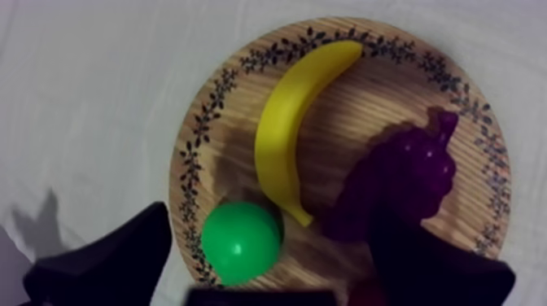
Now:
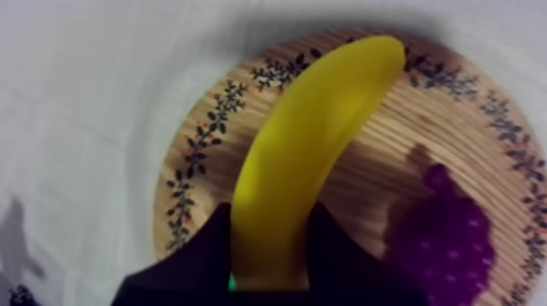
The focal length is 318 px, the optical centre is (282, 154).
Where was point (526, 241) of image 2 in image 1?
[485, 181]
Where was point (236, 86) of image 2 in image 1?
[229, 72]
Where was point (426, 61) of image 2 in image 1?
[370, 36]
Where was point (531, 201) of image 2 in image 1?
[484, 142]
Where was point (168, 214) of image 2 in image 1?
[180, 179]
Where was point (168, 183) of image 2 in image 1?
[180, 153]
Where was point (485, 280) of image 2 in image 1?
[439, 205]
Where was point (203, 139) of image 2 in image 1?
[206, 115]
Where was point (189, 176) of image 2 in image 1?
[197, 145]
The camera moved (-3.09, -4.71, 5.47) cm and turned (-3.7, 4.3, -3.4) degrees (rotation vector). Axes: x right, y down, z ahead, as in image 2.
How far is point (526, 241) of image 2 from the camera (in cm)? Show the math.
Same point in image 1: (485, 181)
Lens distortion: too large to triangulate
Depth by eye ≈ 17.3 cm
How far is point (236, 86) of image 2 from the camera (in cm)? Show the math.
Same point in image 1: (229, 72)
Lens distortion: small
Without the rotation = (229, 72) rotated by (3.7, -4.3, 3.4) degrees = (209, 44)
Parallax in y = 44 − 86 = -42 px
Pixels from centre = 44 − 154 = -110 px
Depth = (focal length × move down − pixels from centre × move ahead) ÷ parallax = (318 × (-4.71) − (-110) × 5.47) ÷ (-42) = (-1497.78 − (-601.7)) ÷ (-42) = -896.08 ÷ (-42) = 21.3 cm
